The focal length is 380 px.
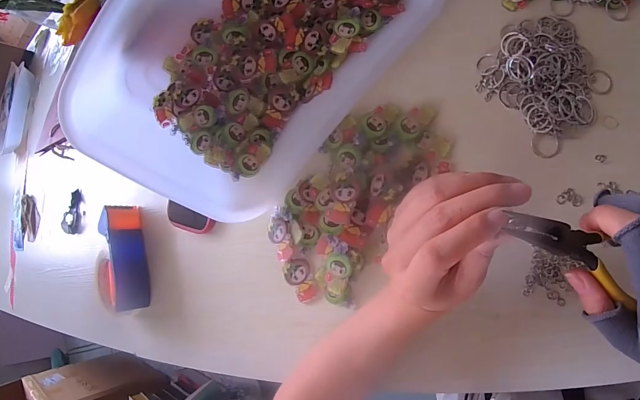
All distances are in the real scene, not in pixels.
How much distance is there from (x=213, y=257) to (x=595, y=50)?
18.24 inches

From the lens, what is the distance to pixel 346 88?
360 millimetres

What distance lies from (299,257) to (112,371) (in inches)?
51.13

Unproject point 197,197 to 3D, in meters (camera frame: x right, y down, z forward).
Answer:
(-0.126, -0.005, 0.368)

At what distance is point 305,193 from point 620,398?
0.396 meters

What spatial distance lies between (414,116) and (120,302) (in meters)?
0.472

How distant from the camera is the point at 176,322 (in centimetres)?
47.9

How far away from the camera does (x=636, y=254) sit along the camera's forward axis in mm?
127

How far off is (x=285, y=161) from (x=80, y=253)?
1.796 feet

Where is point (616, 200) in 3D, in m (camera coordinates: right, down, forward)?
(0.153, -0.004, 0.153)

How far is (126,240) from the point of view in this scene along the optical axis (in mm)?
499

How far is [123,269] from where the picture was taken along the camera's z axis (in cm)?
48.9

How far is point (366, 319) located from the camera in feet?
0.922

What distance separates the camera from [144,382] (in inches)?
44.53

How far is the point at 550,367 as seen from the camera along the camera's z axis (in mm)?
264

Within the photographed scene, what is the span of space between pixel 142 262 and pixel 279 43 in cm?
35.7

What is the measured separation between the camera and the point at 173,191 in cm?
36.0

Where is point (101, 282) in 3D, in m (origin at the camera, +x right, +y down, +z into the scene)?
(-0.360, 0.113, 0.522)
